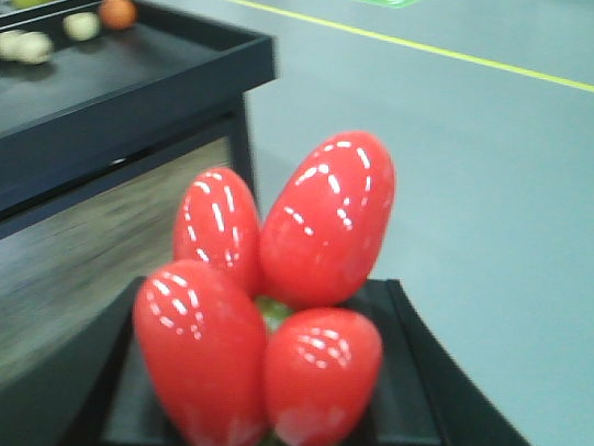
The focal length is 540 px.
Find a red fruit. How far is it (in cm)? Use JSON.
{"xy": [199, 326], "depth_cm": 8.3}
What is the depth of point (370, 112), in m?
2.469
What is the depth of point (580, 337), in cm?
135.9
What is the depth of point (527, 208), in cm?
177.9
